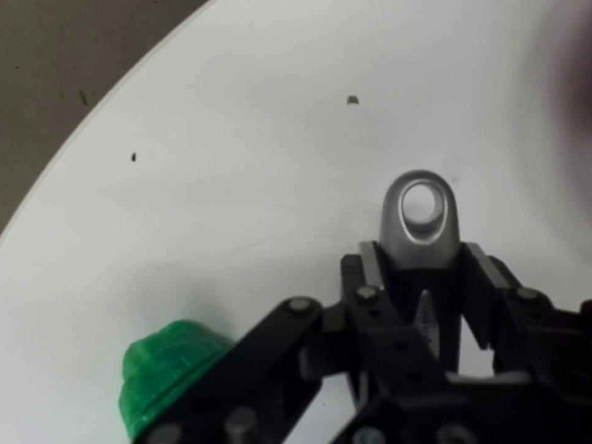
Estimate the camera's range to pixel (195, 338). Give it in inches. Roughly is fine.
~8 in
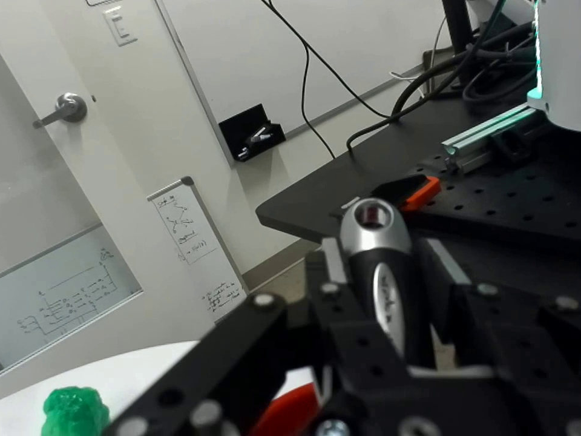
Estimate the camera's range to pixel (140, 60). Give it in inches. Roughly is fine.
~58 in
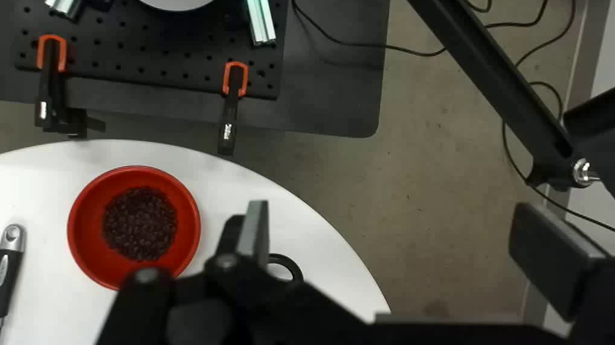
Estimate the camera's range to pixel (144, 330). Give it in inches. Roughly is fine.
~4 in
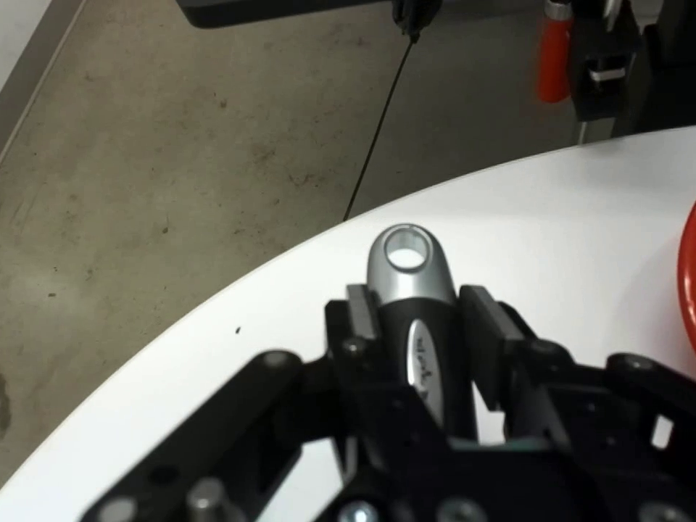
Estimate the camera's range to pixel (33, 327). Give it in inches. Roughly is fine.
~48 in
